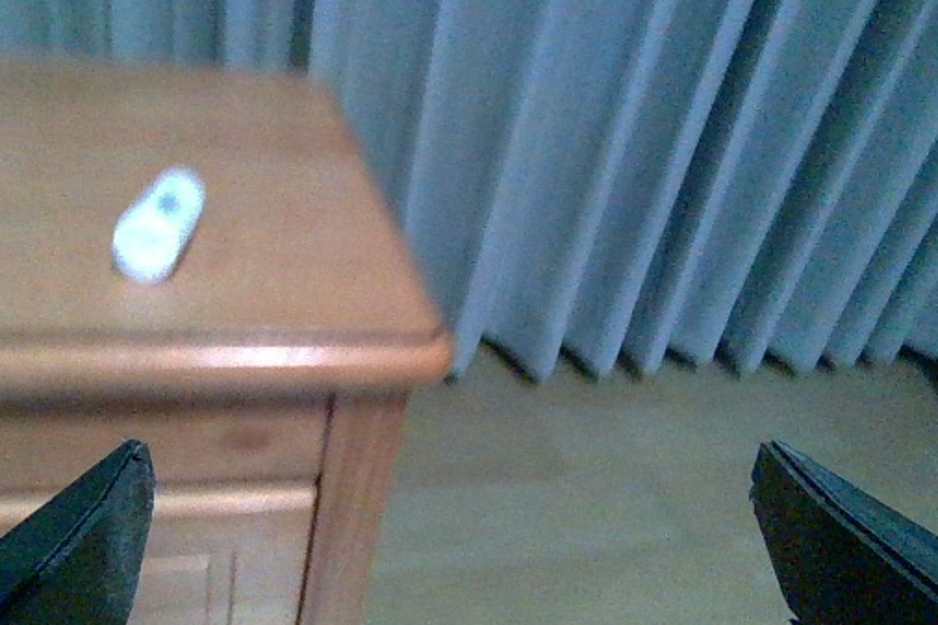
**Question:** The gripper needs to line up with the medicine bottle; what side-to-side move does that take in centimetres? Round it.
**Answer:** Left by 11 cm

**Question:** What's the approach-axis offset to the medicine bottle from the fingertips in centimetres? Round it.
**Answer:** 23 cm

